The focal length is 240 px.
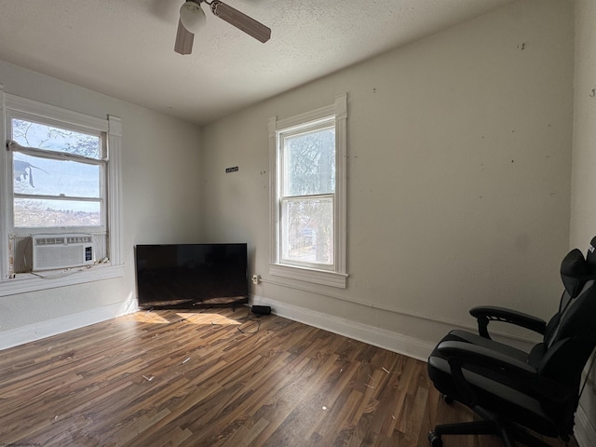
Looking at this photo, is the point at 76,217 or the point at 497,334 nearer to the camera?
the point at 497,334

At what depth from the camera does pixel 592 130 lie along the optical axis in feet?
4.22

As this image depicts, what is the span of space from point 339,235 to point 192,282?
2015mm

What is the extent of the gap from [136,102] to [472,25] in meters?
3.64

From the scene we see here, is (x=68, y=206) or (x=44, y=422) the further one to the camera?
(x=68, y=206)

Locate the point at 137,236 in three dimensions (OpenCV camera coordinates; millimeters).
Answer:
(-2134, 167, 3191)

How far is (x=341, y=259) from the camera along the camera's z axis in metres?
2.47

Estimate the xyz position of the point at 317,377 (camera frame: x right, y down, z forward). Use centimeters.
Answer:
(15, 118, 183)

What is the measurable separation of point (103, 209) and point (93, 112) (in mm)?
1131

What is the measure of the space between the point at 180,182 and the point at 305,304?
2.59 metres

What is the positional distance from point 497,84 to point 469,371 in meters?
1.90

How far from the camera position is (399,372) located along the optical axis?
1886 mm

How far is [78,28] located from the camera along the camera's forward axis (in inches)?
72.4

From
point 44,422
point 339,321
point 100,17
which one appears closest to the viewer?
point 44,422

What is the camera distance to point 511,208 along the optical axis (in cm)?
169

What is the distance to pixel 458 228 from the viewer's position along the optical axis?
189cm

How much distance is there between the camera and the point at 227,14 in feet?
4.76

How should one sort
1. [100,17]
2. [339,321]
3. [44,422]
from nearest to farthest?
[44,422] < [100,17] < [339,321]

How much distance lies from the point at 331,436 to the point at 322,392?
1.12ft

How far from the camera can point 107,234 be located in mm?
2932

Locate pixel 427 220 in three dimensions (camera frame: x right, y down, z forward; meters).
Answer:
(1.09, -0.03, 2.01)

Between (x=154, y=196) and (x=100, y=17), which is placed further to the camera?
(x=154, y=196)

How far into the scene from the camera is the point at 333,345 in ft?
7.52
